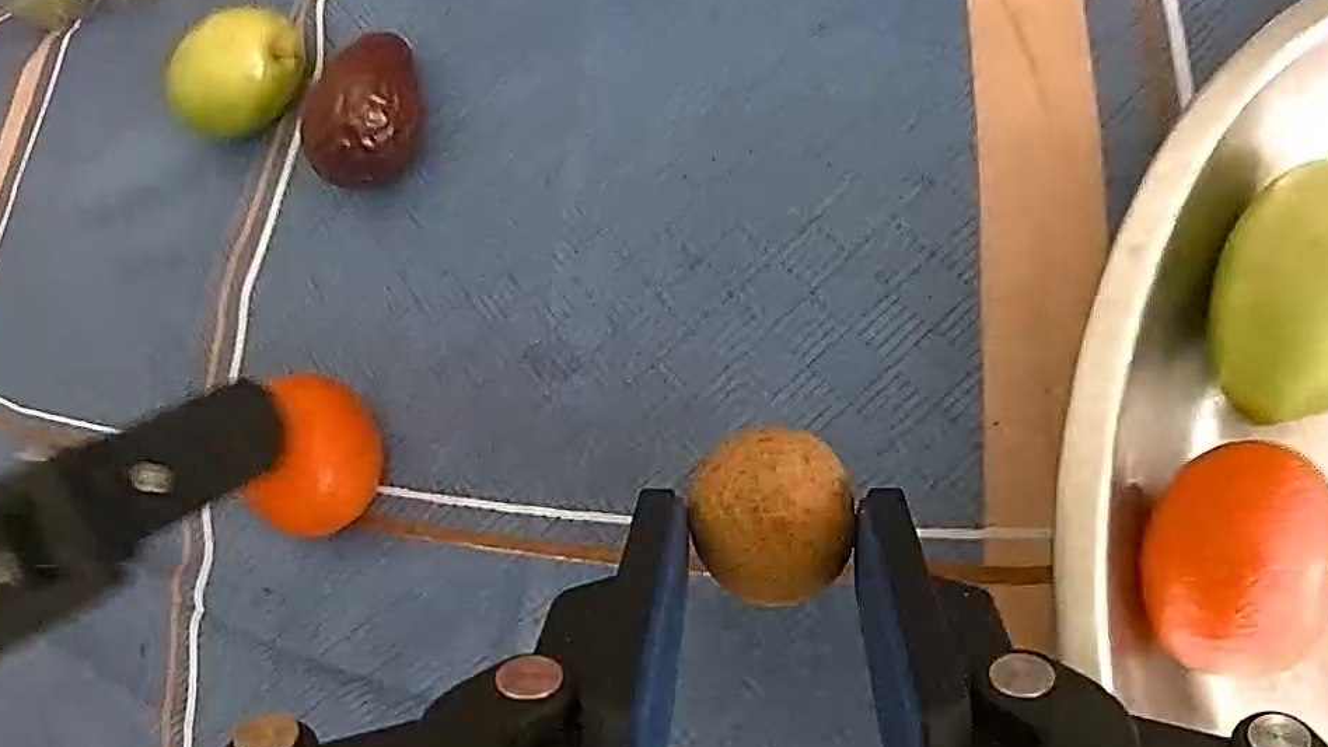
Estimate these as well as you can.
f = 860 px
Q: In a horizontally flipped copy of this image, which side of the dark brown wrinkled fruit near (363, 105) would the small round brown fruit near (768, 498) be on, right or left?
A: left
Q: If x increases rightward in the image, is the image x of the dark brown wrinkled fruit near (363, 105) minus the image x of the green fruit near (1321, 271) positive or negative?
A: negative
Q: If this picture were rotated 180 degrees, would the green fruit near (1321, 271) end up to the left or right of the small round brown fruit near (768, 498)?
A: left
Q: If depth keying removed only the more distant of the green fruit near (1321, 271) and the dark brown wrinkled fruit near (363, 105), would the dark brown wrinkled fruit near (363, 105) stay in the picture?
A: no
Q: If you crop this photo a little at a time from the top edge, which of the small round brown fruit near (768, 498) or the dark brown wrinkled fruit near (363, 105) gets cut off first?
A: the dark brown wrinkled fruit
